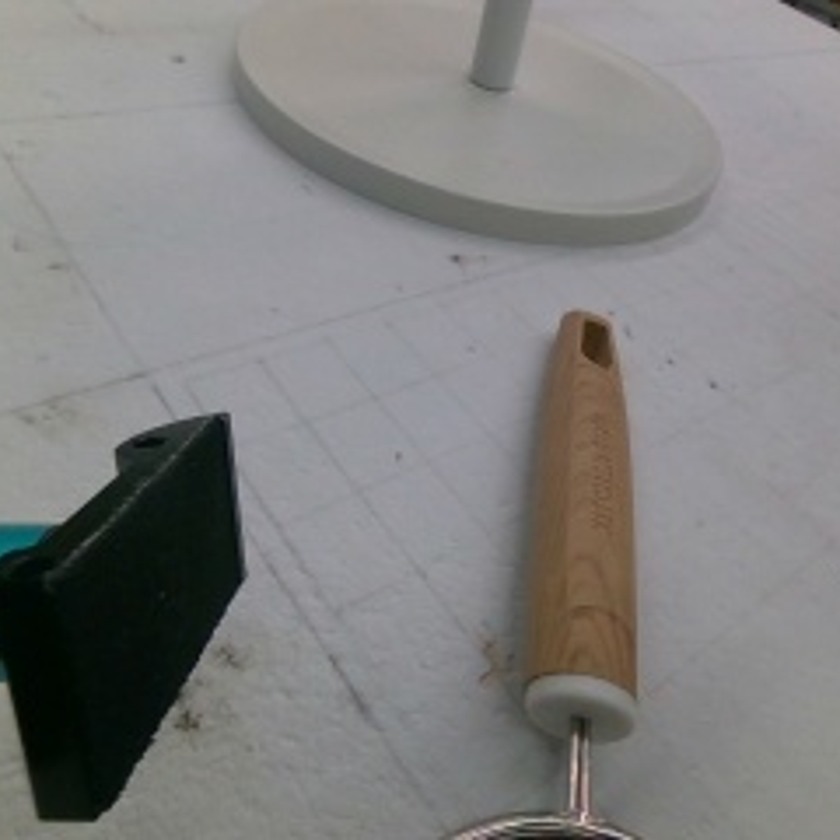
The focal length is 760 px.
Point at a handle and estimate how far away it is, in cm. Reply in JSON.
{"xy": [582, 586], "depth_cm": 14.5}
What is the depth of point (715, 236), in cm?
30.1
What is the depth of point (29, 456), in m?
0.16
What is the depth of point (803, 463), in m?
0.22
